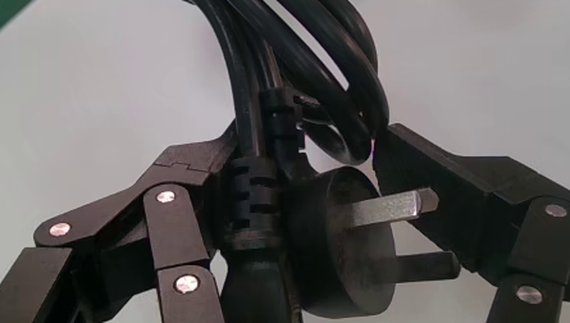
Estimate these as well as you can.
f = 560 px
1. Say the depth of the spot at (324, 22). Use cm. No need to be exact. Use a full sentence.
The spot at (324, 22) has a depth from the camera of 14 cm.
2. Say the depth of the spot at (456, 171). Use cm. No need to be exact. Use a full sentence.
The spot at (456, 171) has a depth from the camera of 13 cm.
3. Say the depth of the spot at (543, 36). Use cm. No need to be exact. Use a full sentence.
The spot at (543, 36) has a depth from the camera of 25 cm.
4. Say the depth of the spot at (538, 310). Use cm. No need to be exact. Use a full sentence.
The spot at (538, 310) has a depth from the camera of 9 cm.
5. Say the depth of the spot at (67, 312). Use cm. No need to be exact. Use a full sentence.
The spot at (67, 312) has a depth from the camera of 10 cm.
